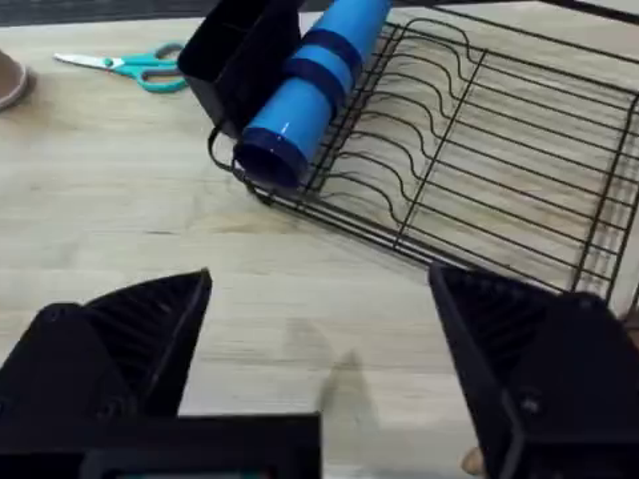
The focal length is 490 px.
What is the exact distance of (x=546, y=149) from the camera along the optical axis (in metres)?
0.518

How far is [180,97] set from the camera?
60.0cm

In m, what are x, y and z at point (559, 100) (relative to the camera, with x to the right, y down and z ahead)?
(0.265, -0.154, 0.538)

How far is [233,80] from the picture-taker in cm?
45.7

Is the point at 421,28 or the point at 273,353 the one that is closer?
the point at 273,353

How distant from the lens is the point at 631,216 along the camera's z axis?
1.572 ft

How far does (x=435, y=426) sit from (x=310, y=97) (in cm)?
32.6

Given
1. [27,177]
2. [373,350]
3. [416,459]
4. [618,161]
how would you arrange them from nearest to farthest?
[416,459]
[373,350]
[618,161]
[27,177]

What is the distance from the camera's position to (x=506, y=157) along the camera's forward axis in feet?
1.704

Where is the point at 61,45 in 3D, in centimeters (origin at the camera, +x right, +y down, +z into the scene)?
(-35.3, -26.5, 65.8)

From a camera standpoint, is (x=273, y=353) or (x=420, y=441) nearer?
(x=420, y=441)

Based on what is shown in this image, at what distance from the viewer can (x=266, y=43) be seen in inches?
19.18

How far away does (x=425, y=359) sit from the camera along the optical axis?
0.452m

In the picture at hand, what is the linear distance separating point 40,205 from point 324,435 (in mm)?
413

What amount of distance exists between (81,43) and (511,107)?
0.562 m

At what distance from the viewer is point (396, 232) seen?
0.494 metres

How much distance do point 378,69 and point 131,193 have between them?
32.4 cm

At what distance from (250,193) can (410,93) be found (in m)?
0.217

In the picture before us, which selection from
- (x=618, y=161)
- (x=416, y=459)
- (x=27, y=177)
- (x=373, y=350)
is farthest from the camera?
(x=27, y=177)

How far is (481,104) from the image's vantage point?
0.547 metres

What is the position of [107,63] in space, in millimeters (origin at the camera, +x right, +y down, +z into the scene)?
(-276, -229, 625)

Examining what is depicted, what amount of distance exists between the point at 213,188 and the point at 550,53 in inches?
16.42
